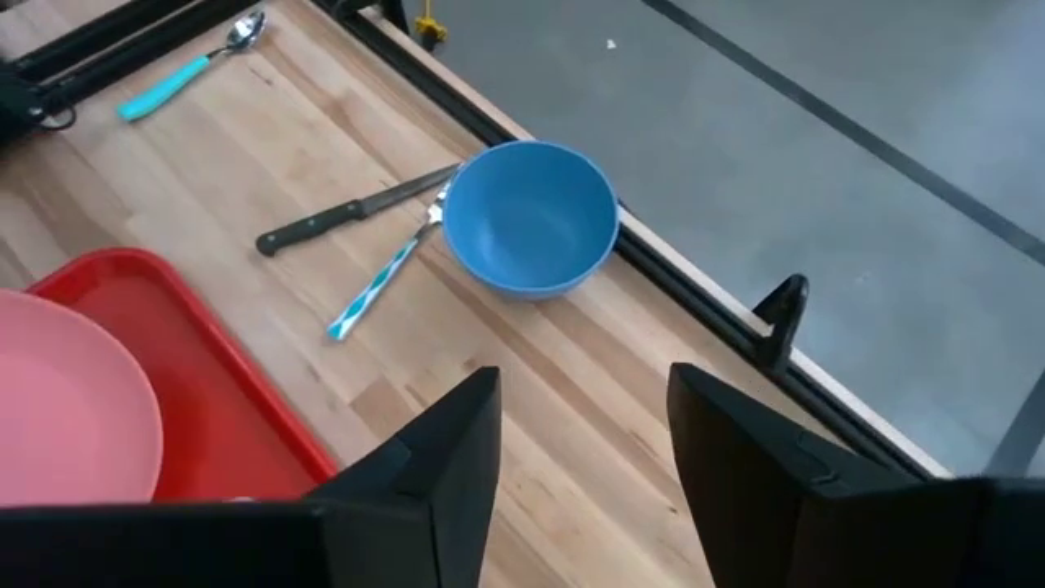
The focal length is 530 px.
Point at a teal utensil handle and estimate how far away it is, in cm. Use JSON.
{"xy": [139, 106], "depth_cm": 56.3}
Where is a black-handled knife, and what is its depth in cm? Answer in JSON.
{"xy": [356, 209], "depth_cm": 52.0}
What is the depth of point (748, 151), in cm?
164.6
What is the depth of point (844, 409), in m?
0.452
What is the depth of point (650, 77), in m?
1.757
